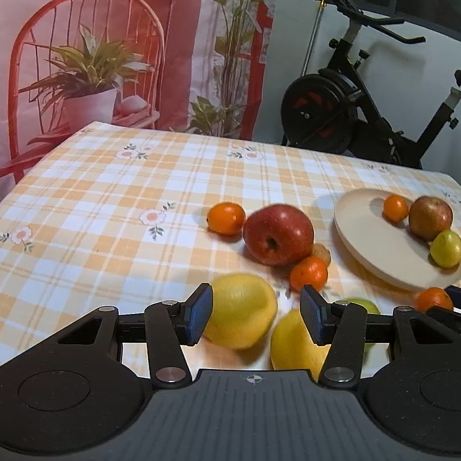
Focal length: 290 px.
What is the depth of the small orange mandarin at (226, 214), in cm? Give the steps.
True size ≈ 3.8 cm
Edge pixels: (220, 236), (230, 202)
Size in pixels = √((230 - 220)² + (236 - 202)²) = 35 px
Depth = focal length · true size / size in pixels = 290 · 3.8 / 35 = 31.5 cm
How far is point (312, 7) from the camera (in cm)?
132.5
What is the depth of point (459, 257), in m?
0.288
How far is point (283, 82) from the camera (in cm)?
153.1
